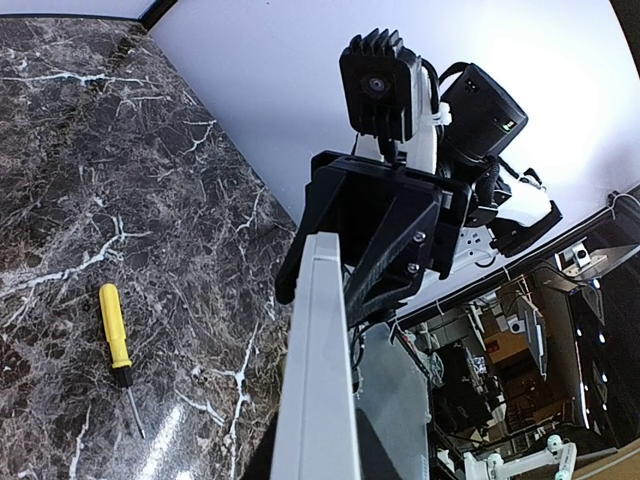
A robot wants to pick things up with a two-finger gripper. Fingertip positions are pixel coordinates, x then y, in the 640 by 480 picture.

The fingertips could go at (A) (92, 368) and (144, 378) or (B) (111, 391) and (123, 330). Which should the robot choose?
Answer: A

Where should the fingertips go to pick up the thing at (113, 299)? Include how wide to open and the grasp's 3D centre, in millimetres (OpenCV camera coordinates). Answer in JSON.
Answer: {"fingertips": [[100, 363], [133, 360]], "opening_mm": 37, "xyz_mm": [-177, 110, 266]}

